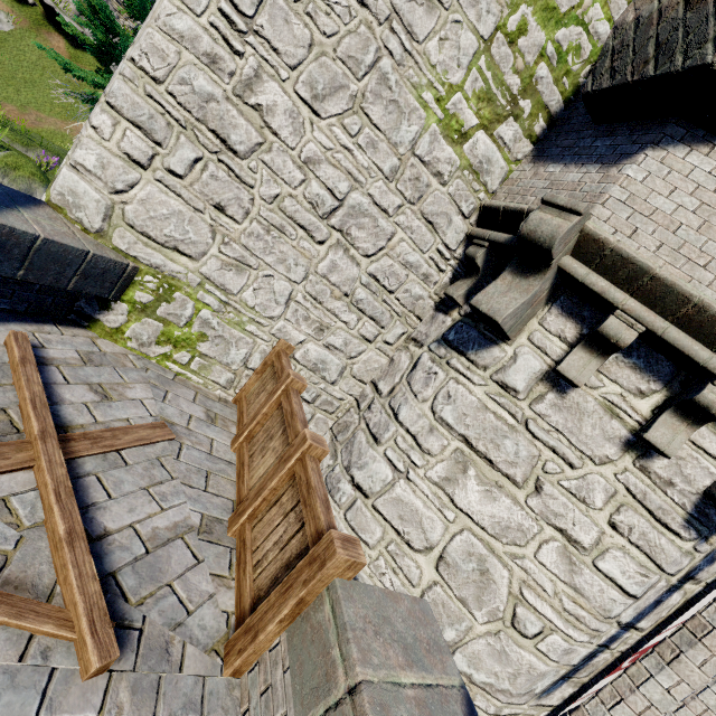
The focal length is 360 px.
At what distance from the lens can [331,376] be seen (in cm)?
562

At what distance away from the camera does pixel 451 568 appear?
175 inches

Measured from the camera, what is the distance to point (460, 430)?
4469 mm

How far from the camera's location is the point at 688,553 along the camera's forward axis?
3967 mm

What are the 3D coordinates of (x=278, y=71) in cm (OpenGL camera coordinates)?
(-85, 304, -380)

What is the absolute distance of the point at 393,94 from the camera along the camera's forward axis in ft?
13.8

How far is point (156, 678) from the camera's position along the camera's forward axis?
6.99 ft

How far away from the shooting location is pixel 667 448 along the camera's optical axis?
3650 mm

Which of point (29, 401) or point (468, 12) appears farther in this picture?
point (468, 12)

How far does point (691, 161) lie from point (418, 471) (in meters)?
4.31

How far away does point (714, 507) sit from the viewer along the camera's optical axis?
378 cm

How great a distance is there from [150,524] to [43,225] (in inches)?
117

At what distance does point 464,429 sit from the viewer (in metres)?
4.45

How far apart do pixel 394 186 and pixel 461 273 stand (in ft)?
5.52

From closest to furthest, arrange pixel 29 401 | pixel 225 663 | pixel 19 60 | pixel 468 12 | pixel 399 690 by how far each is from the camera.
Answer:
pixel 399 690 < pixel 225 663 < pixel 29 401 < pixel 468 12 < pixel 19 60

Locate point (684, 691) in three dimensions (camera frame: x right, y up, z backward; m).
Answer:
(3.99, -4.09, -4.38)

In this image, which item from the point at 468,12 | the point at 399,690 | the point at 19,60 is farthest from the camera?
the point at 19,60

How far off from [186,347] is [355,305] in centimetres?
238

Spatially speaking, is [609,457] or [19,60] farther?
[19,60]

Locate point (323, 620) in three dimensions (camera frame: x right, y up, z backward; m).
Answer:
(-0.21, -1.58, -2.16)

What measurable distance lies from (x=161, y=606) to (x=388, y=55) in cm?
560

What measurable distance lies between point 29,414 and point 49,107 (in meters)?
24.5

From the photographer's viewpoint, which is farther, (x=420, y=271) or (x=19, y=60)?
(x=19, y=60)
